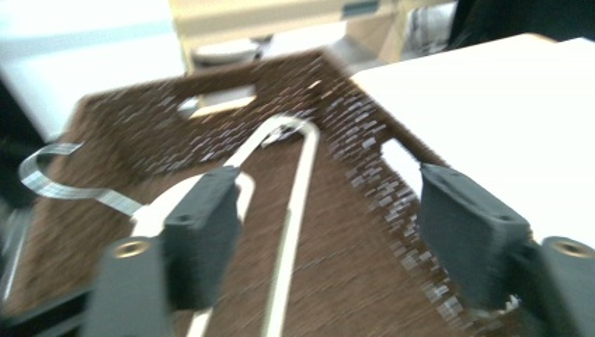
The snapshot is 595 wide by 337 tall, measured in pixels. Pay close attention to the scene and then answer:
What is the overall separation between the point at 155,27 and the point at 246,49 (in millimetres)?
694

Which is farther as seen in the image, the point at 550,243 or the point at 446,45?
the point at 446,45

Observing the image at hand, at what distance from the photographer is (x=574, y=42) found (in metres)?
0.616

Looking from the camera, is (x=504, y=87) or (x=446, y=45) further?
(x=446, y=45)

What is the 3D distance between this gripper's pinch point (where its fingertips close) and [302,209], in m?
0.213

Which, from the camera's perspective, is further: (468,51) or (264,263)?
(468,51)

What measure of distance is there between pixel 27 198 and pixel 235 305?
112.5cm

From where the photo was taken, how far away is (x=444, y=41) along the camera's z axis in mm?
1844

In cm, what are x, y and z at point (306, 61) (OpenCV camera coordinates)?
(1.0, -12.4, 35.2)

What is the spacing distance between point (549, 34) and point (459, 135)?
1207 millimetres

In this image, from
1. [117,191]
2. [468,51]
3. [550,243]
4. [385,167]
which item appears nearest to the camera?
[550,243]

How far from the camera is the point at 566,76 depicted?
20.54 inches

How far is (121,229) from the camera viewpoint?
305 millimetres

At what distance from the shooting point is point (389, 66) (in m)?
0.602

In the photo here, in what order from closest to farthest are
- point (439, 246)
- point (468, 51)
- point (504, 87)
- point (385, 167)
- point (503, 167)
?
point (439, 246), point (385, 167), point (503, 167), point (504, 87), point (468, 51)

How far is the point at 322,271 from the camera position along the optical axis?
0.900 ft

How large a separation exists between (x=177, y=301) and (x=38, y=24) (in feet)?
4.494

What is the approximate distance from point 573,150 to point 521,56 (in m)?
0.283

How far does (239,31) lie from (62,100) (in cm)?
77.6

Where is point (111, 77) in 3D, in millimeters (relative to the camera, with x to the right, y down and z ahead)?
(-751, -366, 1218)

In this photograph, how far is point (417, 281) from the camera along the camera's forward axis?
0.859ft

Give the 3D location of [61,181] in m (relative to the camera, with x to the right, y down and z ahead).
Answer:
(-0.170, 0.009, 0.216)

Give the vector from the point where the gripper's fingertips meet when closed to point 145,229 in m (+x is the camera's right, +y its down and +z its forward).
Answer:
(-0.119, 0.036, 0.104)

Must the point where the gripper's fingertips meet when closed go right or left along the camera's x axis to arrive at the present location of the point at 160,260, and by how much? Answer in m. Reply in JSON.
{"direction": "left", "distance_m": 0.038}

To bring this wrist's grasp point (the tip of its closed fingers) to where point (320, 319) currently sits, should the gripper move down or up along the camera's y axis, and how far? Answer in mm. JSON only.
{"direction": "down", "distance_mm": 115}

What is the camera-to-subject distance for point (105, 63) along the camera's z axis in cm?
118.0

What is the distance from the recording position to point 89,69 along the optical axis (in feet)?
3.811
